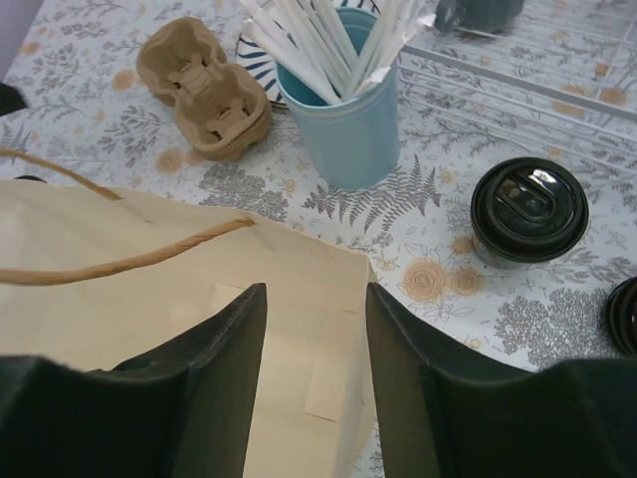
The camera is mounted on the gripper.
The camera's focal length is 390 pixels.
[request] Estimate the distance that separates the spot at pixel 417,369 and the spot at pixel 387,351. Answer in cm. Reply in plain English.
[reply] About 3.3 centimeters.
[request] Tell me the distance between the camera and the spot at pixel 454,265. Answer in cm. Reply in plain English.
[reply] About 40.8 centimeters from the camera.
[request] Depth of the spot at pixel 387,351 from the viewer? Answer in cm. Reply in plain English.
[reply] Around 10.6 centimeters.
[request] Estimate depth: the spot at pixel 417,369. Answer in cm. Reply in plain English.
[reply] Roughly 7.3 centimeters from the viewpoint.
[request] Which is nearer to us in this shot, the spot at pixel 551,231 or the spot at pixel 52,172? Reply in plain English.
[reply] It's the spot at pixel 551,231.
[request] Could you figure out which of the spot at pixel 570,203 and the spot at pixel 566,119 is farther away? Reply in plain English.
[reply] That would be the spot at pixel 566,119.
